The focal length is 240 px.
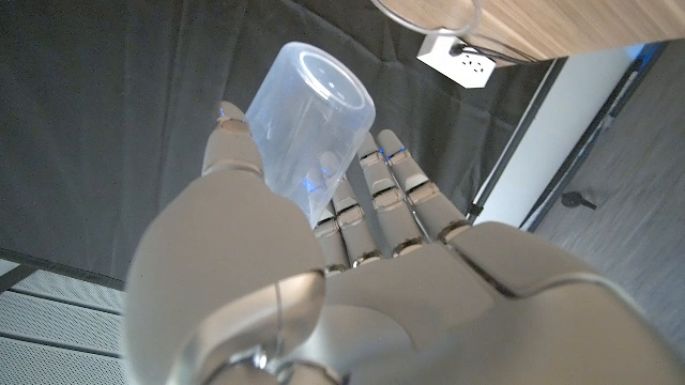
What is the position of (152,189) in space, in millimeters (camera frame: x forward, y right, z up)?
(579, -449, 20)

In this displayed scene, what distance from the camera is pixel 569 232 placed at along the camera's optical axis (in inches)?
50.86

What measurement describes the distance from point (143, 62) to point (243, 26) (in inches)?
8.58

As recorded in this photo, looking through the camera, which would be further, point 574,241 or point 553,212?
point 553,212

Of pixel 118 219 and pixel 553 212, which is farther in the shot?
pixel 553 212

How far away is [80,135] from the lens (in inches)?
20.86

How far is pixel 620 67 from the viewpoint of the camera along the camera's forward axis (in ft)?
4.169

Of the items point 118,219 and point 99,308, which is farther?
point 99,308

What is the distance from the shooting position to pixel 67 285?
3.673ft

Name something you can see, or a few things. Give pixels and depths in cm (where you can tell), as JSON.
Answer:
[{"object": "white power strip", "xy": [460, 59], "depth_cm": 48.2}, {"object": "measuring cup", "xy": [310, 107]}]

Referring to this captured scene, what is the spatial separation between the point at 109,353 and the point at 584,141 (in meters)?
2.672

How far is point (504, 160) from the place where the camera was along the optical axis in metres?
0.606

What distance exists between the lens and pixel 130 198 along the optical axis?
0.583 m

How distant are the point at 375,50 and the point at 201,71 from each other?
37.0cm

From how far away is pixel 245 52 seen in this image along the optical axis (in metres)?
0.493

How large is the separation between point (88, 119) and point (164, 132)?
15.6 cm

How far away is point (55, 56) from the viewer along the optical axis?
47.8 centimetres

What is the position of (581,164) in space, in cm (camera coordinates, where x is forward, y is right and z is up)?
(136.2, 139.7, 18.3)
